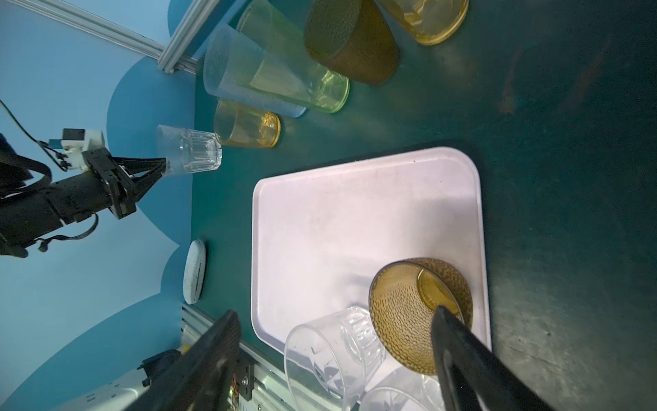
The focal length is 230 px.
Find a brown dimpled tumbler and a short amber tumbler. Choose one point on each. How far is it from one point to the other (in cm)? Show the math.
Brown dimpled tumbler: at (401, 312), depth ≈ 21.8 cm
Short amber tumbler: at (247, 124), depth ≈ 37.7 cm
Gap in the image plane ≈ 29.0 cm
Depth gap = 37.7 - 21.8 = 15.9 cm
Distance = sqrt(gap in the image plane^2 + depth gap^2) = sqrt(29.0^2 + 15.9^2) = 33.1 cm
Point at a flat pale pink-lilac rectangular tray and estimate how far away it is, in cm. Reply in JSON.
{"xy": [355, 213], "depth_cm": 30.6}
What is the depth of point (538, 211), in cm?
18.9
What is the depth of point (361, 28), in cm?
21.0
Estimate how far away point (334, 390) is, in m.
0.248
